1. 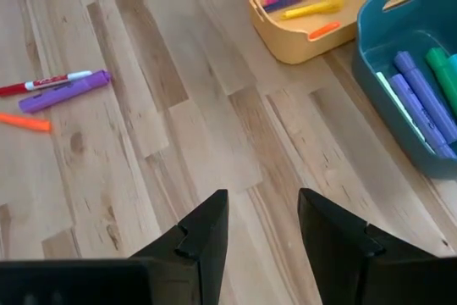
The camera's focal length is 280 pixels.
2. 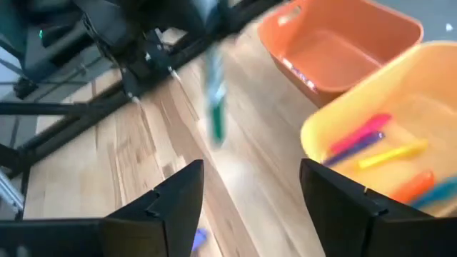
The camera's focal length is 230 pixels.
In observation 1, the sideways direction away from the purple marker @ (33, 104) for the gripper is right.
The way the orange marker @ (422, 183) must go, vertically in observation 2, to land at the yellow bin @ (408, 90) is up.
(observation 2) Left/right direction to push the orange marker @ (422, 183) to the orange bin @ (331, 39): left.
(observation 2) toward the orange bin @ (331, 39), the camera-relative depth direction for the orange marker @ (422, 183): farther
